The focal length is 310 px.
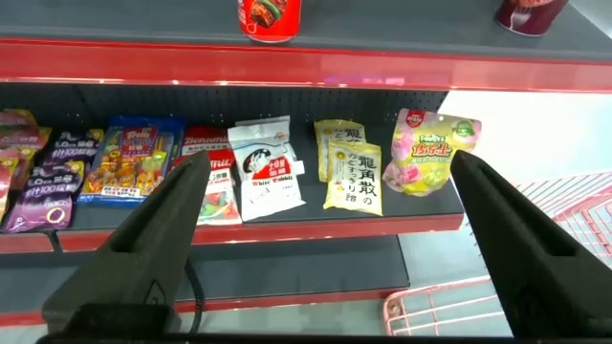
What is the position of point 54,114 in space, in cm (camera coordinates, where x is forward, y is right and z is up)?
(73.9, -60.0, 15.2)

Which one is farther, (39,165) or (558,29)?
(39,165)

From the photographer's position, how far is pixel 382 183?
746 millimetres

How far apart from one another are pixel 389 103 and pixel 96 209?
73.0 centimetres

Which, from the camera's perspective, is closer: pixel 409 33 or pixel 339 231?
pixel 409 33

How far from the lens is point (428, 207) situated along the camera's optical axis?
2.364ft

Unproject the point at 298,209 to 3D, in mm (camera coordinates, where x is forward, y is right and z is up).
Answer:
(685, -12, -73)

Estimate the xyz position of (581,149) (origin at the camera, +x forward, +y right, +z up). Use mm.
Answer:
(1755, 1583, 159)

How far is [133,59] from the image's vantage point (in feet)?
1.02

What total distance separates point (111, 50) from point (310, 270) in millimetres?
857

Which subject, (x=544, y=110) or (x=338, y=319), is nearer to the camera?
(x=338, y=319)

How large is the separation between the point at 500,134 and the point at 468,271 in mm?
983

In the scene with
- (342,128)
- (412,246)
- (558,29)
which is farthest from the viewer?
(412,246)

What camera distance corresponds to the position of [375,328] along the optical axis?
1.02 meters

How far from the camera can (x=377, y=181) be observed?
729 millimetres

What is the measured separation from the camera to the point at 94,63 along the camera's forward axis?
0.31 meters

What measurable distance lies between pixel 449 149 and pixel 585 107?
6.811 feet

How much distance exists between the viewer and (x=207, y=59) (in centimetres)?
31.8

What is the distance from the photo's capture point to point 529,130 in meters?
1.80

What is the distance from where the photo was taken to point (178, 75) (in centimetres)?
32.1

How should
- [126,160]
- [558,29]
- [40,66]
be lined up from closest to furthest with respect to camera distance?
[40,66], [558,29], [126,160]

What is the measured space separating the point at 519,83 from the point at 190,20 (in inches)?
15.79

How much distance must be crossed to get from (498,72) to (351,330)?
2.957 ft
